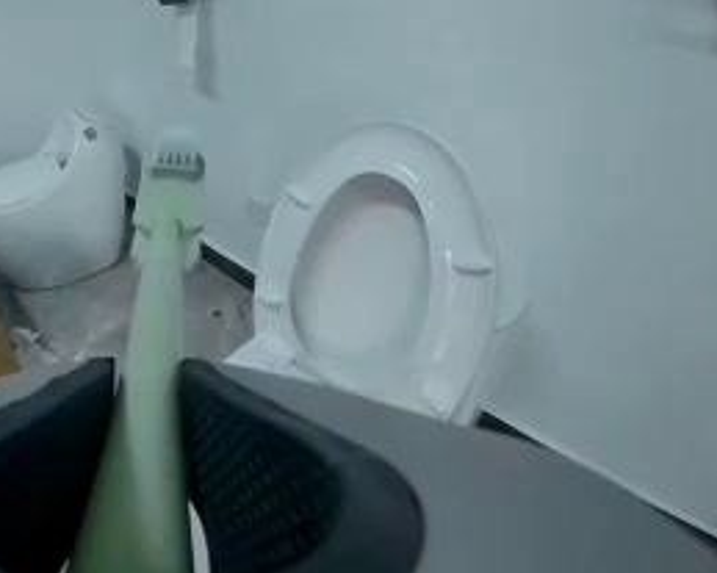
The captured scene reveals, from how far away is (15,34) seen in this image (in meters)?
1.146

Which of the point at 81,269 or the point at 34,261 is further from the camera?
the point at 81,269

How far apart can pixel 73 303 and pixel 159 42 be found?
1.002 metres

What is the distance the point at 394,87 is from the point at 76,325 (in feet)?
4.089

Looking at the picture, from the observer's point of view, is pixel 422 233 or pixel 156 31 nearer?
pixel 422 233

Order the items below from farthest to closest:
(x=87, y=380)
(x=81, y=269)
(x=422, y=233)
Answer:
(x=81, y=269), (x=422, y=233), (x=87, y=380)

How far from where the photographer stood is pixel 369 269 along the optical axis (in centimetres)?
66.5

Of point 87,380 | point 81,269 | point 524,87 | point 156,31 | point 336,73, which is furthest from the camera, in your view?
point 81,269

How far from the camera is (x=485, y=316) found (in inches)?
21.59

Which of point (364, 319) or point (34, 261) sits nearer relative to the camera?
point (364, 319)

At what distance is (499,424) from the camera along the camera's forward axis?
112.8 cm

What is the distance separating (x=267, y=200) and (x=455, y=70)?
651 millimetres

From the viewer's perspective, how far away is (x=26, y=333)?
3.732 ft

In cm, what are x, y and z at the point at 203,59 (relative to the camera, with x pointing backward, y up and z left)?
(-99.1, 62.1, 38.7)

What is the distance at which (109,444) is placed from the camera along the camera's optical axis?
0.312 feet

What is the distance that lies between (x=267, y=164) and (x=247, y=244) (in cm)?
34.2

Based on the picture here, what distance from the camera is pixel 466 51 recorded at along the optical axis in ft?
2.268

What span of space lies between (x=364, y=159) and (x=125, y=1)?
1.109 meters

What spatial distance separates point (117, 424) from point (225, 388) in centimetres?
3.1

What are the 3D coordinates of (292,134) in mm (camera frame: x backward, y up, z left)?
(-994, 367, 145)

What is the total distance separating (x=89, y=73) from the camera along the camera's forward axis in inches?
51.81

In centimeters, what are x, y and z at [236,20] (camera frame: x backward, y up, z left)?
(-86.4, 64.0, 24.9)

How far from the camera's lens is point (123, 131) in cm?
141.7
